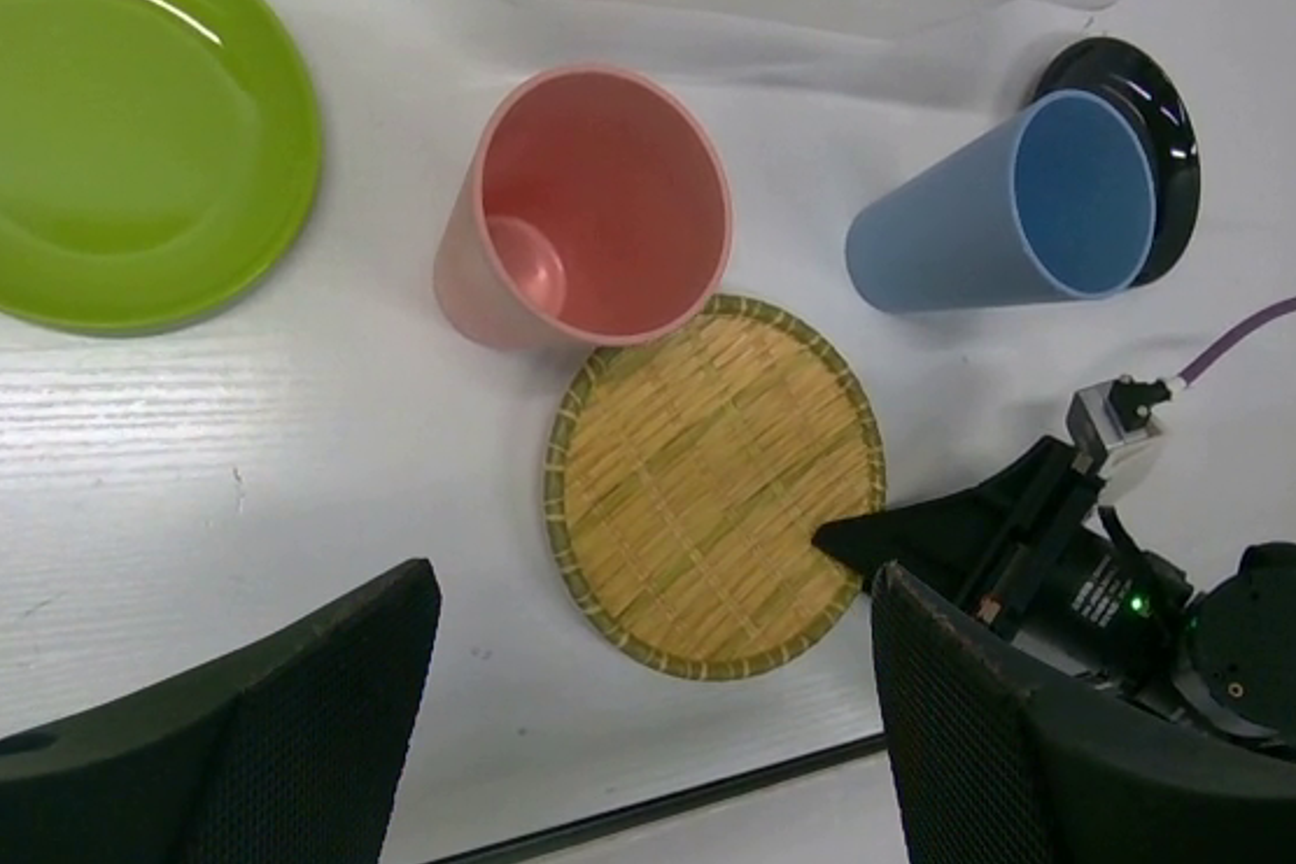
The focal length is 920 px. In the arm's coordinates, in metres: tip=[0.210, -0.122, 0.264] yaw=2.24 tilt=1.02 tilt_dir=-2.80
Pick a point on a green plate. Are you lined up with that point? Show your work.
Green plate: at (101, 115)
Going straight down, the gripper lands at: (385, 538)
Offset right in the image: about -0.106 m
Offset up in the image: about 0.153 m
Image right, in the arm's axes = (cos(yaw), sin(yaw)) = (cos(2.24), sin(2.24)) = (-0.620, 0.784)
Image up, in the arm's axes = (-sin(yaw), cos(yaw)) = (-0.784, -0.620)
Move = offset right * image right + offset up * image up = -0.106 * (-0.620, 0.784) + 0.153 * (-0.784, -0.620) = (-0.054, -0.178) m
Target = tip + move = (0.210, -0.122) + (-0.054, -0.178) = (0.156, -0.300) m
Distance to move = sqrt((-0.054)^2 + (-0.178)^2) = 0.186 m
Lined up (within 0.02 m)? 0.186 >= 0.02, so no
